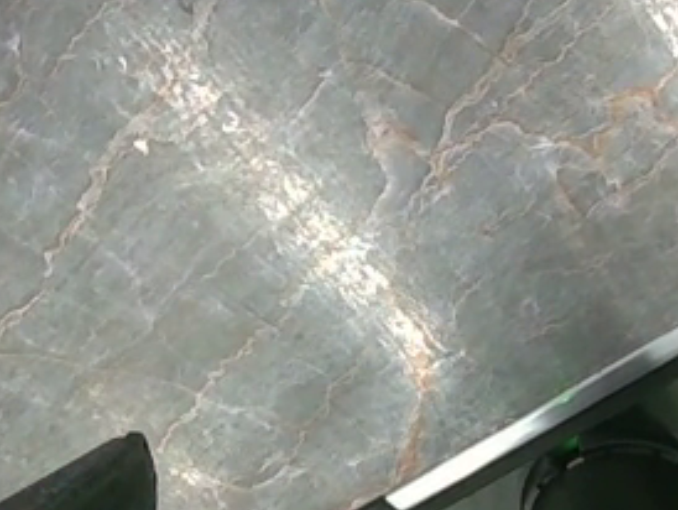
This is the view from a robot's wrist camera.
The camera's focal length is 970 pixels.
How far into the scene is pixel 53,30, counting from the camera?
29.7 cm
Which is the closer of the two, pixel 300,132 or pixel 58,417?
pixel 300,132
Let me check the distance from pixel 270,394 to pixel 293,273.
5.0 cm
